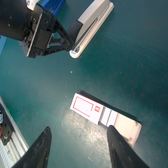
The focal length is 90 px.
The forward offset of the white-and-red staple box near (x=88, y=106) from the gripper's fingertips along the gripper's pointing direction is 9.4 centimeters.
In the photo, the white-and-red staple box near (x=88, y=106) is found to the right of the gripper.
